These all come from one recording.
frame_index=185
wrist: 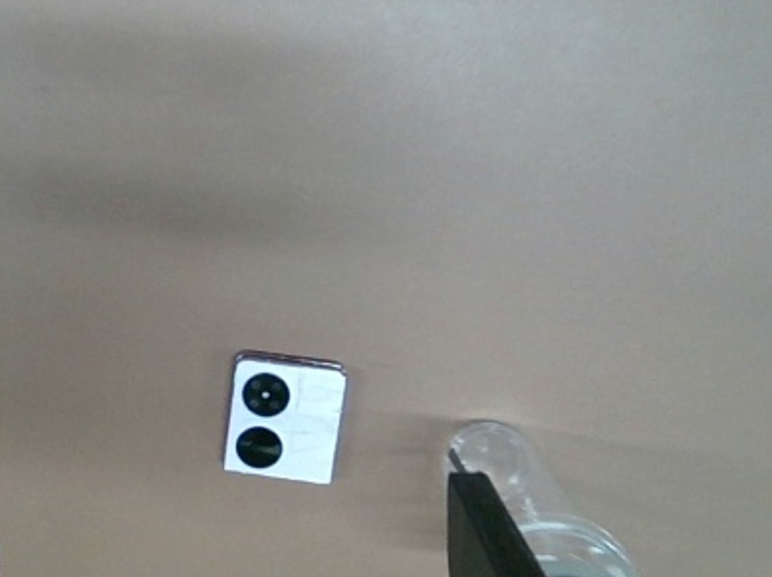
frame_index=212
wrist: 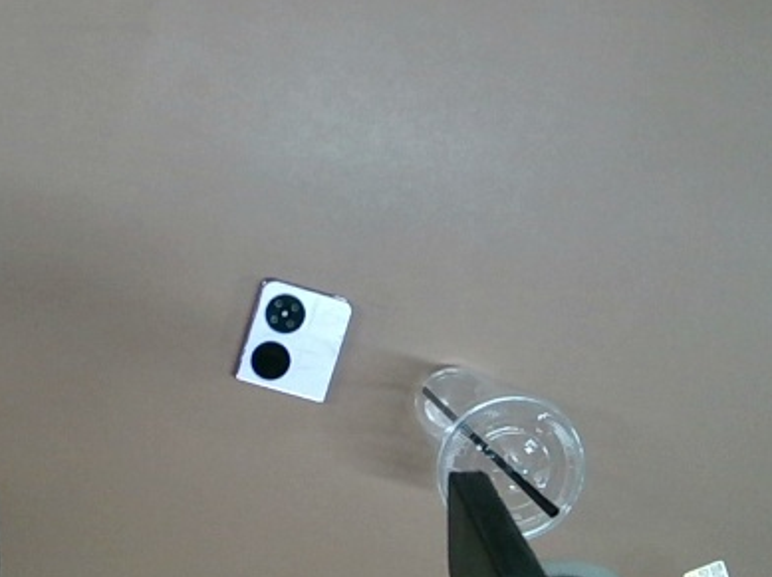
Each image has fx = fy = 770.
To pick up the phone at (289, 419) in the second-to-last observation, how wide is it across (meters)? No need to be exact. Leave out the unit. 0.07
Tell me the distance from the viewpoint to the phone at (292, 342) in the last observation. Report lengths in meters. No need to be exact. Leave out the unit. 0.62
